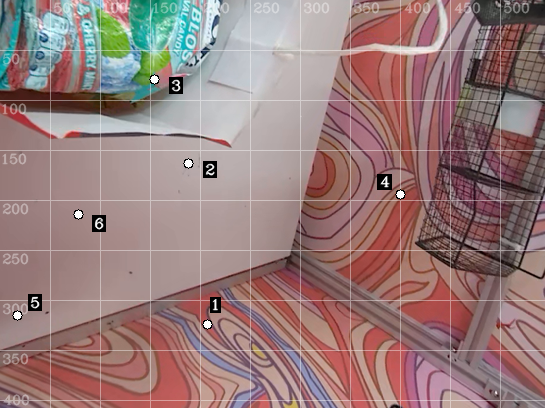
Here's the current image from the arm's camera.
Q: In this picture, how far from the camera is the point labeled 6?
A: about 50.4 cm
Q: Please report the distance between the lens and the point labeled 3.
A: about 26.6 cm
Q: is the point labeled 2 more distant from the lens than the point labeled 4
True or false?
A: false
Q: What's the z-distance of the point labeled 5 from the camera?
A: about 49.4 cm
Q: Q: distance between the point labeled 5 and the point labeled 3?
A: about 36.6 cm
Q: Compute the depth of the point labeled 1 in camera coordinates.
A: about 71.2 cm
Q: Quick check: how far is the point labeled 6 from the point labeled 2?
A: about 16.3 cm
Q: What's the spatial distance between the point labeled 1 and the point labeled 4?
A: about 41.6 cm
